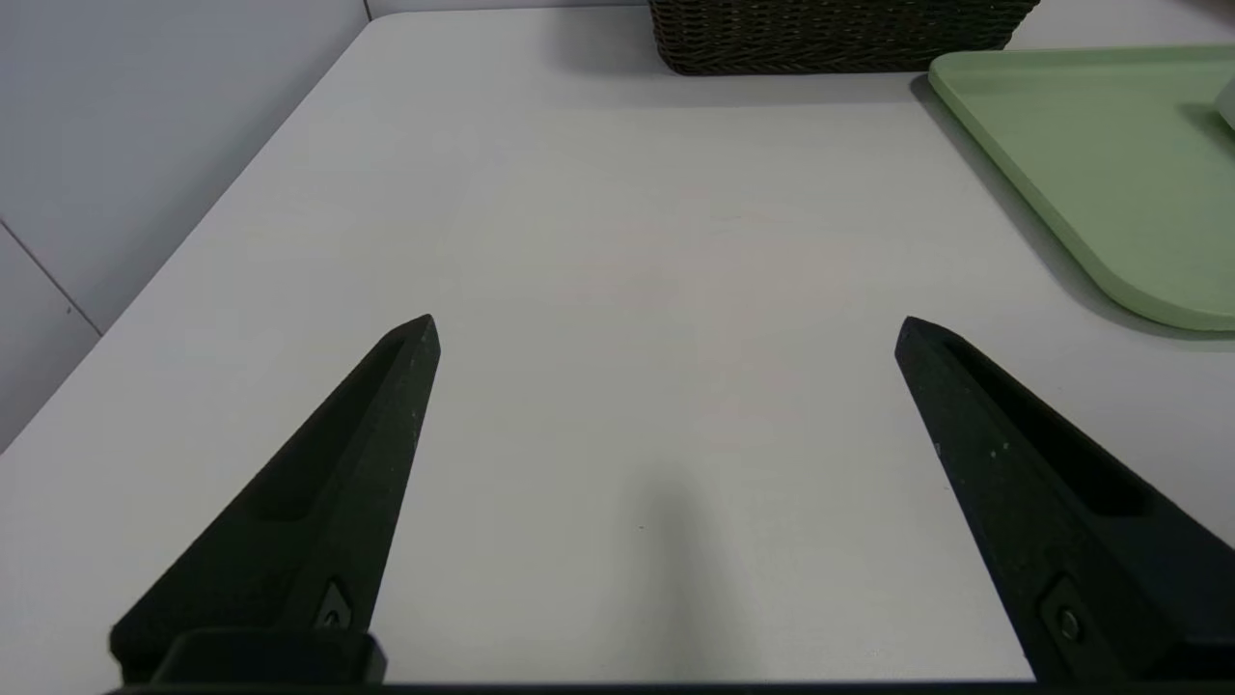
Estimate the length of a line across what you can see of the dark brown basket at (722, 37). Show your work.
True size ≈ 23.7 cm
Opposite edges: (656, 37), (1009, 37)
Size in pixels = 1009 − 656 = 353 px
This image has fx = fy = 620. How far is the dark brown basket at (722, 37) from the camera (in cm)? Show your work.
Distance from the camera = focal length × true size / size in pixels = 620 × 23.7 / 353 = 41.6 cm
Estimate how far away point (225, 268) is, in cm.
29.2
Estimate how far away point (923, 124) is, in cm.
37.4
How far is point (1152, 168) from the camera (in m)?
0.328
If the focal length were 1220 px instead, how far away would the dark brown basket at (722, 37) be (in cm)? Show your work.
Distance from the camera = focal length × true size / size in pixels = 1220 × 23.7 / 353 = 81.9 cm
